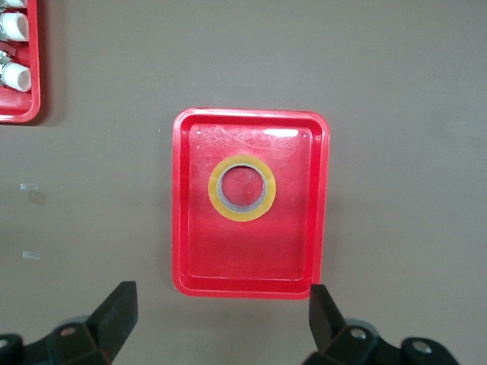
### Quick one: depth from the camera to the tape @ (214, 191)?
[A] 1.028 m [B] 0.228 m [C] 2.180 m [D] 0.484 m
D

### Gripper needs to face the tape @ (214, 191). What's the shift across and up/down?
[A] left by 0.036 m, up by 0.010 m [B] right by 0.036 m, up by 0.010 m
A

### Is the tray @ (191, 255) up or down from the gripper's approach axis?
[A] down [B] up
A

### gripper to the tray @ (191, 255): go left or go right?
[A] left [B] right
A

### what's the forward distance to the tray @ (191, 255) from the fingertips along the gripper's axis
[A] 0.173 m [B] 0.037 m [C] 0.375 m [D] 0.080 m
C

